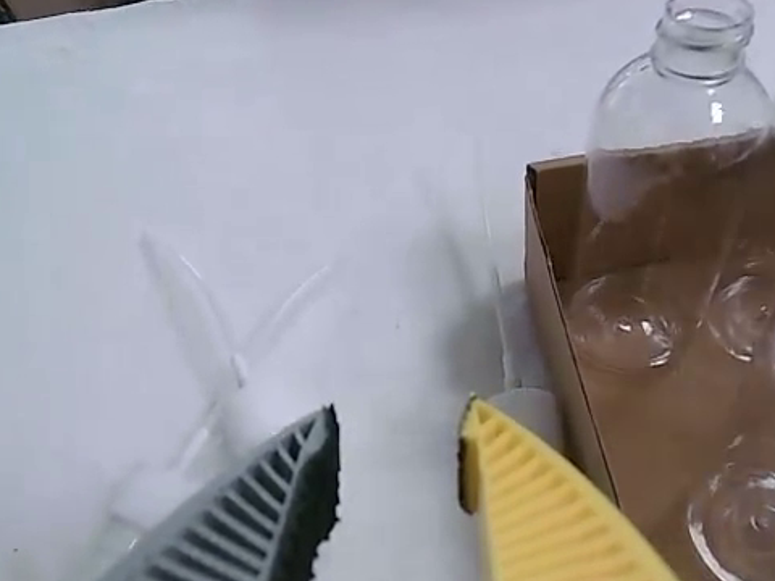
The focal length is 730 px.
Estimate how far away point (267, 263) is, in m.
0.279
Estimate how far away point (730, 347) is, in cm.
23.0
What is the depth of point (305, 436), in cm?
12.0
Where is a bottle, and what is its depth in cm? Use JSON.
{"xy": [682, 113], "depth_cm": 16.6}
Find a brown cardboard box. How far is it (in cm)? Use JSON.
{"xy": [646, 436], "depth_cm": 21.7}
